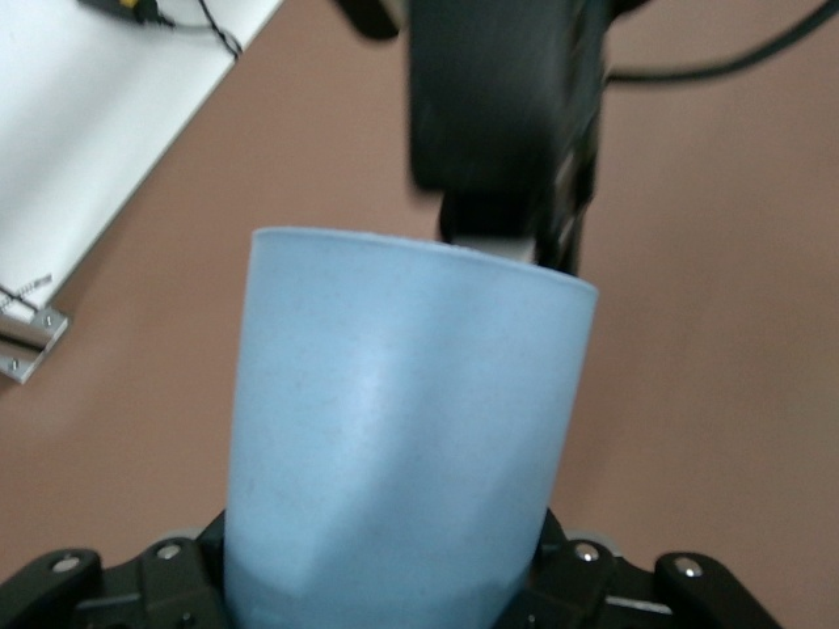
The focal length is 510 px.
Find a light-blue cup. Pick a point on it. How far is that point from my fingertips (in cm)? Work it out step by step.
Where the fingertips would meet: at (391, 512), depth ≈ 16.4 cm
Light-blue cup: at (407, 387), depth ≈ 8.5 cm
Forward = object depth - fingertip depth = 8.5 - 16.4 = -7.9 cm
Right of the fingertips ≈ 0.8 cm
Down from the fingertips ≈ -5.1 cm
Distance = √(forward² + right² + down²) = √((-7.9)² + 0.8² + (-5.1)²) = 9.4 cm
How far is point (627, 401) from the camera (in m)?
0.54
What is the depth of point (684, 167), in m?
0.61
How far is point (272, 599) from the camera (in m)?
0.09
